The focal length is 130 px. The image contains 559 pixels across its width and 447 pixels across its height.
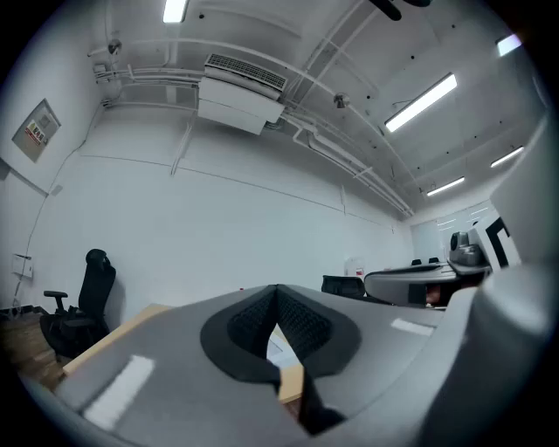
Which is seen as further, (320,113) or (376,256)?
(376,256)

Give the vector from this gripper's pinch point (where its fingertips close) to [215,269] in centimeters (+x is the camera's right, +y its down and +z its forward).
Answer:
(-57.7, 38.8, 100.1)

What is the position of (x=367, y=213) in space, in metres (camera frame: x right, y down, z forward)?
(2.023, -0.183, 2.624)

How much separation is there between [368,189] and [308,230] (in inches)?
101.09

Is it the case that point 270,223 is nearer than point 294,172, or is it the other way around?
point 270,223

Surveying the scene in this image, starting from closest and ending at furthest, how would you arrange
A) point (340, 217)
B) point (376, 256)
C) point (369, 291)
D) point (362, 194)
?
point (369, 291)
point (340, 217)
point (376, 256)
point (362, 194)

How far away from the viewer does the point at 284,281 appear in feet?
4.504

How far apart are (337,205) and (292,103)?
68.05 inches

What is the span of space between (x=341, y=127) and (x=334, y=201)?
1.567 m

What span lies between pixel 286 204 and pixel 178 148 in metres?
1.469

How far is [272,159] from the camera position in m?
1.780

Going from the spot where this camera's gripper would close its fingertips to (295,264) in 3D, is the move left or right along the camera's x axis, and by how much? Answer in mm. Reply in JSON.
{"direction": "right", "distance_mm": 209}

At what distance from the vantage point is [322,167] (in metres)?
2.285

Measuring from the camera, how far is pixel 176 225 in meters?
1.047

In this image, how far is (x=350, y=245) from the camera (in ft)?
6.690

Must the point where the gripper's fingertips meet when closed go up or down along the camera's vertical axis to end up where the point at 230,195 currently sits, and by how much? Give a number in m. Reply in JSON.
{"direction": "up", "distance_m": 0.330}

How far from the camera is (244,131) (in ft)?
5.642

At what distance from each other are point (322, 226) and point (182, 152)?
6.757 ft

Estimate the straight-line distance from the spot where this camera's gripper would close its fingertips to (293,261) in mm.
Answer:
1455

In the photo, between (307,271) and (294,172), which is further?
(294,172)

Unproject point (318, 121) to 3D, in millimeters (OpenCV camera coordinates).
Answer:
(619, -1502, 1654)

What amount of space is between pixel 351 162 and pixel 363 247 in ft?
5.132

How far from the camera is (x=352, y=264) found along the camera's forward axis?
173.2 cm

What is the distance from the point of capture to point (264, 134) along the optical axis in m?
1.868

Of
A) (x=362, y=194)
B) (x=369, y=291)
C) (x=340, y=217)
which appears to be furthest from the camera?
(x=362, y=194)

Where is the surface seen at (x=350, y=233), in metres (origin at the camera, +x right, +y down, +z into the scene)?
(1.284, 0.209, 2.123)

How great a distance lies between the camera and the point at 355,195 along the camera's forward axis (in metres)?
2.583
